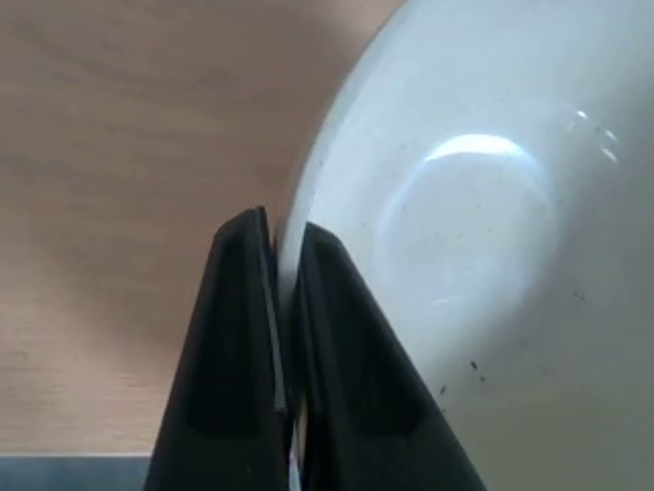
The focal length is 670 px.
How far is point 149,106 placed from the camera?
18.7cm

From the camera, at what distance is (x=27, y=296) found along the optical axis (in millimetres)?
154

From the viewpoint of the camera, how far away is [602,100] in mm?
170

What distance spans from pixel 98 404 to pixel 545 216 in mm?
125

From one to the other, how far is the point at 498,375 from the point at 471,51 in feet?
0.272

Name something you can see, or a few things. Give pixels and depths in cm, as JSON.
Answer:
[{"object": "large bowl", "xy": [597, 261], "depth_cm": 18.4}]

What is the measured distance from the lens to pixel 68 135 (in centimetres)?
17.0

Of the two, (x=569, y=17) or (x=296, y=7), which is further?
(x=296, y=7)

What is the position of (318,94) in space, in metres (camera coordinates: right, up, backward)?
(-0.003, 0.050, -0.225)

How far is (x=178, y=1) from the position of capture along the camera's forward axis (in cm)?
20.1

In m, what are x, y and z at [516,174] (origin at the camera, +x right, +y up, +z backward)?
(0.047, 0.018, -0.178)

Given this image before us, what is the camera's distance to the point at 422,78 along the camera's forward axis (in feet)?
0.479

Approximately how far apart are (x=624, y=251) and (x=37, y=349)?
151 mm

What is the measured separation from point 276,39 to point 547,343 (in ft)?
0.408

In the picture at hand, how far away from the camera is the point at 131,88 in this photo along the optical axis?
18.4cm

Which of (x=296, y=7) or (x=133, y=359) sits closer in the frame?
(x=133, y=359)

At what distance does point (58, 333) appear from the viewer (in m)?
0.157
